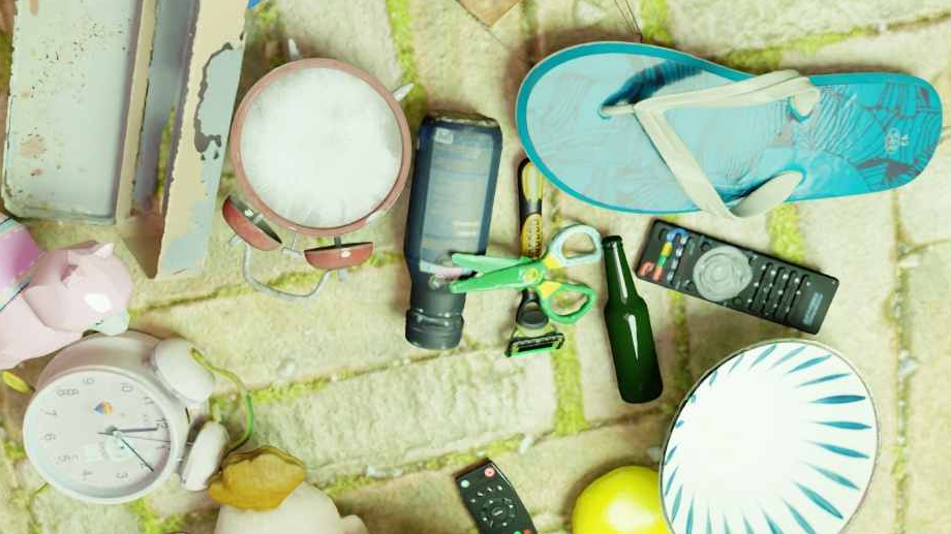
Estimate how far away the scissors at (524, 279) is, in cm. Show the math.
Edges: (451, 256), (601, 256)
Actual size across the line of sight ≈ 10.1 cm
Apparent size = 601 - 451 = 150 px
Focal length ≈ 950 px
Distance = focal length × actual size / apparent size = 950 × 10.1 / 150 = 64.0 cm
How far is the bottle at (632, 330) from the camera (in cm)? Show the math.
Edges: (610, 236), (644, 403)
Actual size across the line of sight ≈ 12.2 cm
Apparent size = √((644 - 610)² + (403 - 236)²) = 170 px
Distance = focal length × actual size / apparent size = 950 × 12.2 / 170 = 68.2 cm
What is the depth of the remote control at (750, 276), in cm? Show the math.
Edges: (643, 246), (830, 306)
Actual size across the line of sight ≈ 14.1 cm
Apparent size = √((830 - 643)² + (306 - 246)²) = 196 px
Distance = focal length × actual size / apparent size = 950 × 14.1 / 196 = 68.3 cm
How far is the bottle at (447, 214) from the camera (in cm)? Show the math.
Edges: (464, 112), (426, 349)
Actual size across the line of sight ≈ 16.1 cm
Apparent size = √((464 - 426)² + (349 - 112)²) = 240 px
Distance = focal length × actual size / apparent size = 950 × 16.1 / 240 = 63.7 cm
